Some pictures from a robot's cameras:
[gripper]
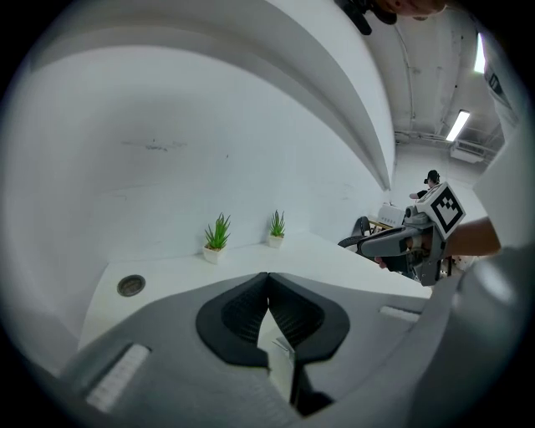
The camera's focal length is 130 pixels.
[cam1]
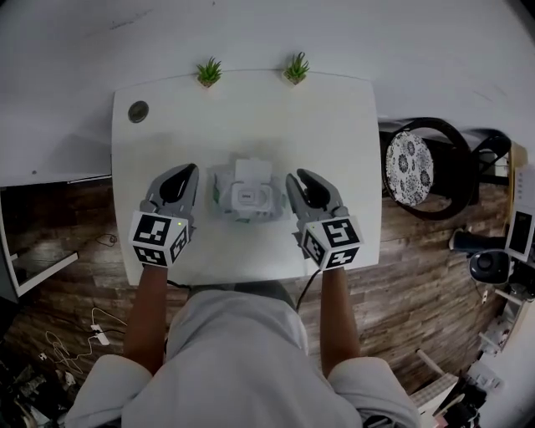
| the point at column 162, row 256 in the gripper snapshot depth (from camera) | 27.7 centimetres |
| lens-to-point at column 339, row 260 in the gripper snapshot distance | 41.4 centimetres |
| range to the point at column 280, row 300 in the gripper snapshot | 7.9 centimetres |
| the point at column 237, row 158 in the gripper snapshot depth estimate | 34.0 centimetres |
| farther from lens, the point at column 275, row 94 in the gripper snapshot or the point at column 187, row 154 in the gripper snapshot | the point at column 275, row 94 in the gripper snapshot |
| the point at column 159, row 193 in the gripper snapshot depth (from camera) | 24.6 centimetres |
